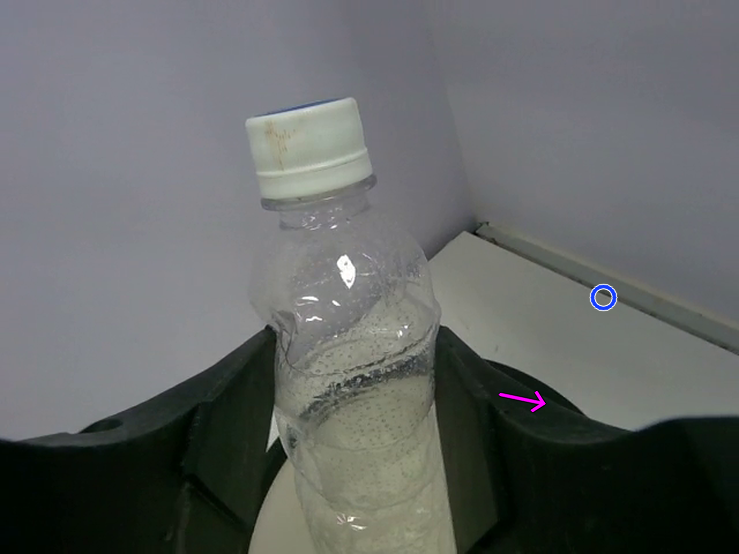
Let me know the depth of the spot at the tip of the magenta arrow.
9 cm.
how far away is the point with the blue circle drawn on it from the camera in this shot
54 cm.
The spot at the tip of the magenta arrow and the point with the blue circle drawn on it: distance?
51 cm.
